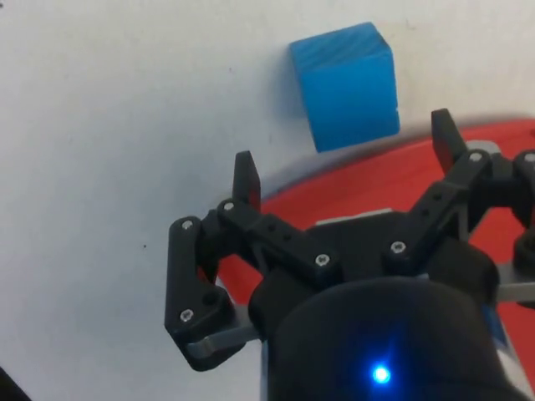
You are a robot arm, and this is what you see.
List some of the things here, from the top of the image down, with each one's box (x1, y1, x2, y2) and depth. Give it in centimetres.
- blue wooden cube: [290, 23, 400, 152], 26.5 cm
- red plastic bowl: [220, 119, 535, 387], 35.7 cm

